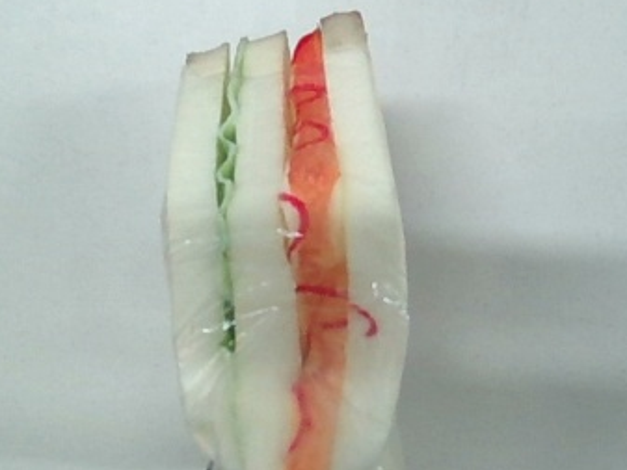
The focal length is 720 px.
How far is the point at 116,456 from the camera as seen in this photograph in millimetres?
305

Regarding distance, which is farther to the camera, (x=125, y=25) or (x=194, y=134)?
(x=125, y=25)

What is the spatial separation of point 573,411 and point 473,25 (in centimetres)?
16.2

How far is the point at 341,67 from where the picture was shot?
154mm

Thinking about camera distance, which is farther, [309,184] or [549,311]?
[549,311]

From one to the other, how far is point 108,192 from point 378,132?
0.562 feet

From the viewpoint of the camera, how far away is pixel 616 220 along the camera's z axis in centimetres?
28.0

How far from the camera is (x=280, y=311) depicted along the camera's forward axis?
5.06 inches

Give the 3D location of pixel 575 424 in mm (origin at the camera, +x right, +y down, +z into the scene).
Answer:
(109, 79, 295)

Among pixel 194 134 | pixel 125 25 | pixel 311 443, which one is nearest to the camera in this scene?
pixel 311 443

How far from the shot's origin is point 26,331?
0.298 metres

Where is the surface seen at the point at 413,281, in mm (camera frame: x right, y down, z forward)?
(40, 19, 287)

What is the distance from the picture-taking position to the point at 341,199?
13.3 centimetres

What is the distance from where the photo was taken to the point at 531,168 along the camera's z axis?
0.912ft

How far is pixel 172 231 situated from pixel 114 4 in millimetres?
167

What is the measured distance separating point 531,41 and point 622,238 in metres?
0.086

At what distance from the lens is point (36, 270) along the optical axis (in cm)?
29.3

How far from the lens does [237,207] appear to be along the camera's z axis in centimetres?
13.4

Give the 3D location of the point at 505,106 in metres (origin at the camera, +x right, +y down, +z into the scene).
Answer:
(0.074, -0.049, 0.274)

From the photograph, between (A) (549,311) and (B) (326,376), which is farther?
(A) (549,311)

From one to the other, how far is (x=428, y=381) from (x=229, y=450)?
0.586 feet

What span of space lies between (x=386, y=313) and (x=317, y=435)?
25mm

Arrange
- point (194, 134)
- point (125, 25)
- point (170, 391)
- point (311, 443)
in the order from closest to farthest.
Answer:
1. point (311, 443)
2. point (194, 134)
3. point (125, 25)
4. point (170, 391)
